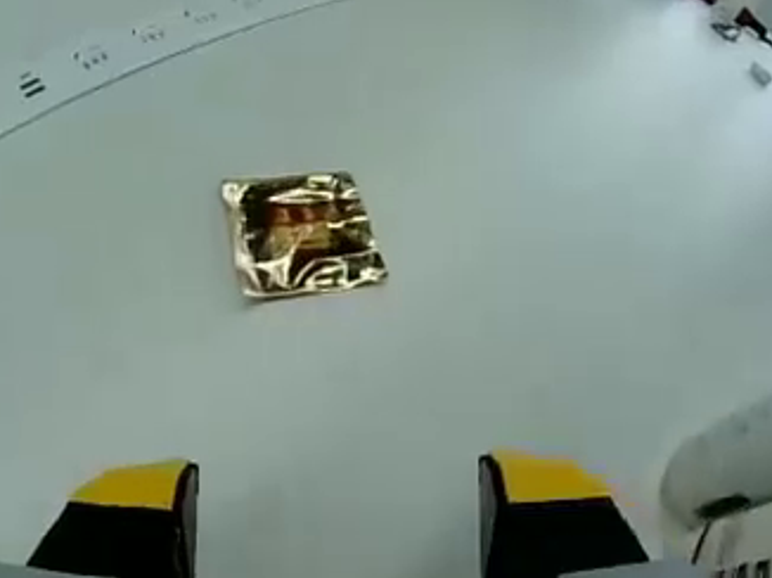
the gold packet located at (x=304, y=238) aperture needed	6 centimeters
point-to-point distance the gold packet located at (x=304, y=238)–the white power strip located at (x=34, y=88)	19 centimeters
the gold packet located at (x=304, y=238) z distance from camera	22 centimeters
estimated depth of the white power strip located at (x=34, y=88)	25 centimeters
